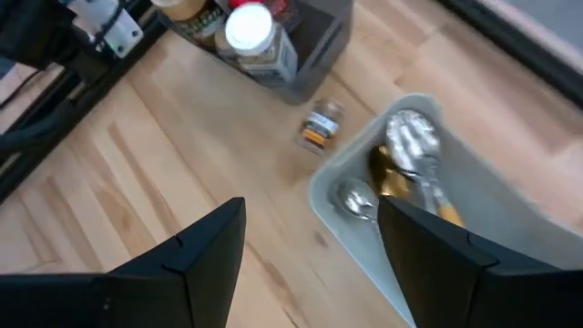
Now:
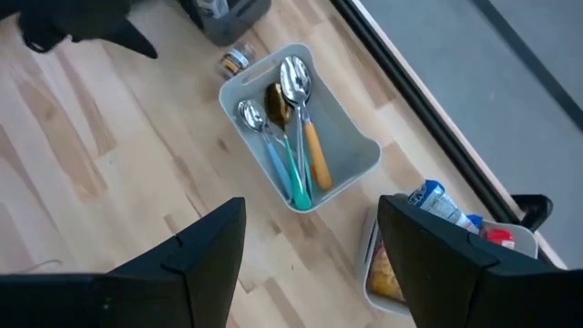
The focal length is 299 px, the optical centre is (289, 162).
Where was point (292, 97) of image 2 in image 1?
[412, 166]
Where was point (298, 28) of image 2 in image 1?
[396, 56]
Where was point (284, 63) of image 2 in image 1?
[393, 121]
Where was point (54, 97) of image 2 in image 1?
[127, 202]
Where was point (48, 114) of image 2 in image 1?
[125, 222]
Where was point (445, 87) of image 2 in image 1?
out of view
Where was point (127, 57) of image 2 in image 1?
[191, 142]
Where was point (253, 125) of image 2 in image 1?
[358, 210]
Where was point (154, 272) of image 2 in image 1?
on the gripper
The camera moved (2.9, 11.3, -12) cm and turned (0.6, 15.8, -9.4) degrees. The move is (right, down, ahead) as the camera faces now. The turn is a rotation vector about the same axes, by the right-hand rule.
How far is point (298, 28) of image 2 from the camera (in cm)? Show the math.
In image 1: (396, 56)
Lens distortion: small
With the camera's turn undone = (396, 56) rotated by (-0.6, -15.8, 9.4) degrees = (324, 77)
Shift in y = 77 − 28 = 49 px
Pixels from centre = 77 − 162 = -85 px
Depth = (focal length × move down − pixels from centre × move ahead) / shift = (299 × 11.3 − (-85) × (-12)) / 49 = (3378.7 − 1020) / 49 = 2358.7 / 49 = 48.1 cm
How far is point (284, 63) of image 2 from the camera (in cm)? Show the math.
In image 1: (393, 121)
Lens distortion: small
With the camera's turn undone = (393, 121) rotated by (-0.6, -15.8, 9.4) degrees = (312, 136)
Shift in y = 136 − 63 = 73 px
Pixels from centre = 136 − 162 = -26 px
Depth = (focal length × move down − pixels from centre × move ahead) / shift = (299 × 11.3 − (-26) × (-12)) / 73 = (3378.7 − 312) / 73 = 3066.7 / 73 = 42.0 cm
